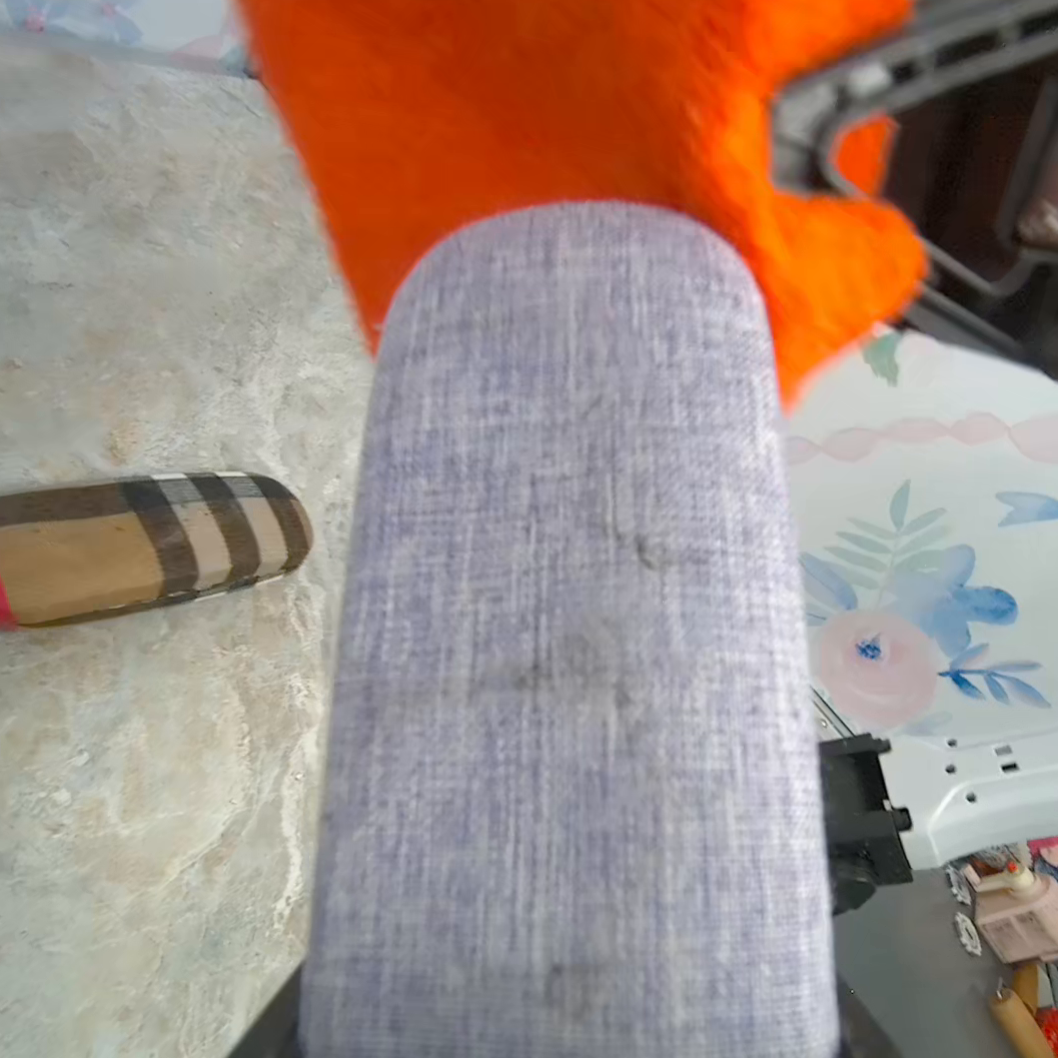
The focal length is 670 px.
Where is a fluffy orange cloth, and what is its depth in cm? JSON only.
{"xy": [471, 93], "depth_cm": 10.3}
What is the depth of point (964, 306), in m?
0.14
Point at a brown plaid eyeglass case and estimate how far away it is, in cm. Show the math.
Position in the image: (51, 557)
Endpoints: (112, 483), (130, 610)
Size in the image = sqrt((130 - 112)**2 + (610 - 483)**2) = 128 px
True size ~ 5.9 cm
Depth = focal length * true size / size in the image = 670 * 5.9 / 128 = 30.9 cm
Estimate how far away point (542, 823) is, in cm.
7.2
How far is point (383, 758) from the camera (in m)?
0.08
